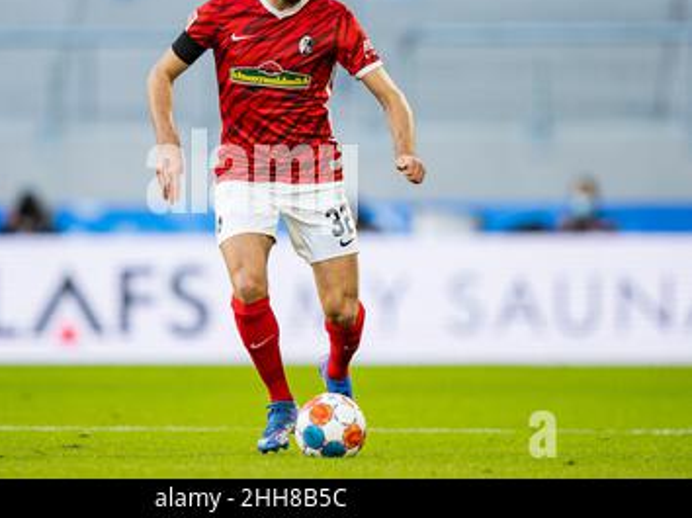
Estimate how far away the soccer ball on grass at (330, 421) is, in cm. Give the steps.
Edges: (294, 425), (367, 425)
Actual size ≈ 31.5 cm
Size in the image = 367 - 294 = 73 px
Focal length ≈ 3830 px
Depth = focal length × actual size / size in the image = 3830 × 31.5 / 73 = 1652.7 cm
